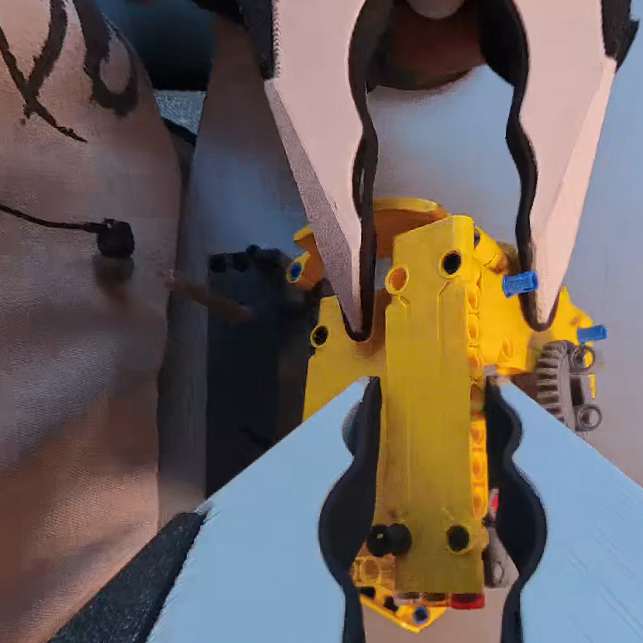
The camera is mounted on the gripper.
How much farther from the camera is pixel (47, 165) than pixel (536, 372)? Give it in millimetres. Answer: 94
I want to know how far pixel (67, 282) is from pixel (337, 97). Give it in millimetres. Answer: 128
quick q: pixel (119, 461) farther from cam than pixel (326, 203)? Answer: yep
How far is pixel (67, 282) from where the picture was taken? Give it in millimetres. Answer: 244
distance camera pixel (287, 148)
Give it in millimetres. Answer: 170
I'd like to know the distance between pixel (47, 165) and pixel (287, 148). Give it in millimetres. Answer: 114
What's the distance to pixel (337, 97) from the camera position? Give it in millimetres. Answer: 163
